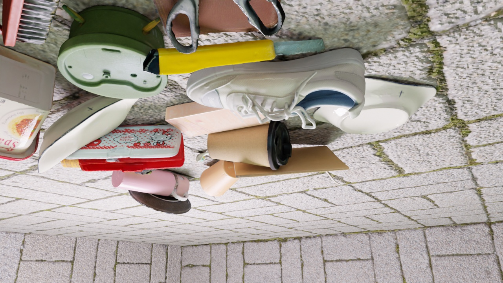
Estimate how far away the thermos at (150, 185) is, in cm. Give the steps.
Edges: (112, 174), (188, 189)
Actual span across the line of sight: about 20.1 cm
Span in the image = sqrt((188 - 112)^2 + (189 - 174)^2) = 77 px
Focal length: about 360 px
Depth = focal length * actual span / span in the image = 360 * 20.1 / 77 = 94.0 cm
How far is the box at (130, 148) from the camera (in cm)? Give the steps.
Edges: (61, 162), (184, 156)
Actual span across the line of sight: about 22.4 cm
Span in the image = sqrt((184 - 61)^2 + (162 - 156)^2) = 123 px
Depth = focal length * actual span / span in the image = 360 * 22.4 / 123 = 65.6 cm
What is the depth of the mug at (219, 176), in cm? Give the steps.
Edges: (202, 188), (234, 166)
Actual span across the line of sight: about 9.4 cm
Span in the image = sqrt((234 - 202)^2 + (188 - 166)^2) = 39 px
Depth = focal length * actual span / span in the image = 360 * 9.4 / 39 = 86.8 cm
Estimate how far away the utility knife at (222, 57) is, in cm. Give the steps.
Edges: (143, 63), (324, 47)
Actual span across the line of sight: about 20.5 cm
Span in the image = sqrt((324 - 143)^2 + (63 - 47)^2) = 182 px
Depth = focal length * actual span / span in the image = 360 * 20.5 / 182 = 40.5 cm
